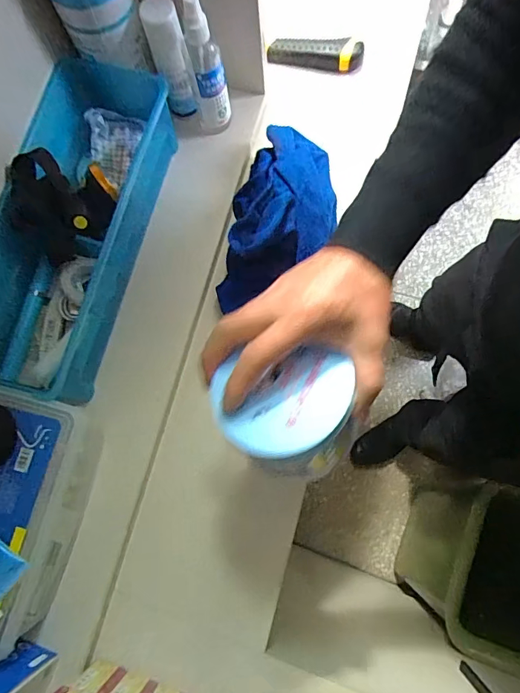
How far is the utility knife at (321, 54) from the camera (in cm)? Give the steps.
Opposite edges: (266, 56), (363, 56)
Actual span across the line of sight ≈ 12.1 cm
Apparent span = 363 - 266 = 97 px
Focal length ≈ 430 px
Distance = focal length × actual span / apparent span = 430 × 12.1 / 97 = 53.6 cm
